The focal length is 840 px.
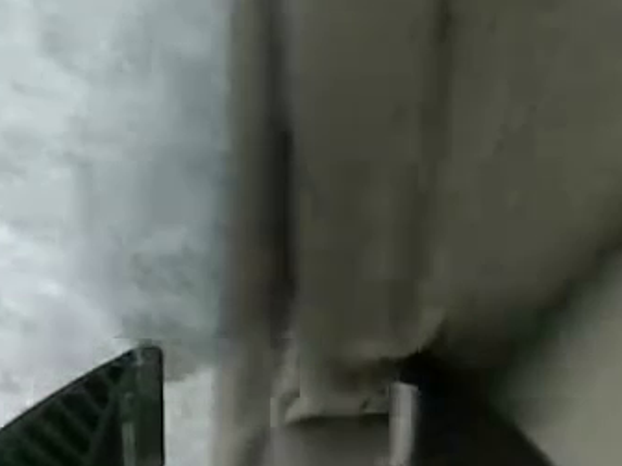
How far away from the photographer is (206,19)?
0.080 metres

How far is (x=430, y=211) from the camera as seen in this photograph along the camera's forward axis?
0.343ft

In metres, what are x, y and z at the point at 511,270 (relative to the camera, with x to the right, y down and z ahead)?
(0.025, 0.005, 0.113)

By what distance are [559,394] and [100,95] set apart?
7.8cm

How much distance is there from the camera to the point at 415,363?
122mm

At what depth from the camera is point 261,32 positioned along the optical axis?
0.082 meters

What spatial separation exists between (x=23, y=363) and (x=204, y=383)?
0.087 feet

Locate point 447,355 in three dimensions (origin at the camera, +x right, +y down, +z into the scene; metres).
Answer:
(0.019, 0.017, 0.122)

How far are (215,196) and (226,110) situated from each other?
0.042ft

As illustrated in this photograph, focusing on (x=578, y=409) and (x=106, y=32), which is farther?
(x=578, y=409)

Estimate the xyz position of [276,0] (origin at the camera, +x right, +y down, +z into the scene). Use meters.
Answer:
(-0.003, -0.022, 0.079)

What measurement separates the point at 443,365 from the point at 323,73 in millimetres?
54

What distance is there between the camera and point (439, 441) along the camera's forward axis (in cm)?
10.5

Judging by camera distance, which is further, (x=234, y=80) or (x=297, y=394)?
(x=297, y=394)

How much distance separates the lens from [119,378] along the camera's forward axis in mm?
114

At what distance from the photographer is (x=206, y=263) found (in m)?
0.106

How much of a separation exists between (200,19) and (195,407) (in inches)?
2.67

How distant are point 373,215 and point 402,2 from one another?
0.095ft

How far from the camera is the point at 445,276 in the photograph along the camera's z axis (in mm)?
113

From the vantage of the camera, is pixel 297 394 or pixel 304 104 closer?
pixel 304 104

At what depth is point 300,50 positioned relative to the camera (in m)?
0.084
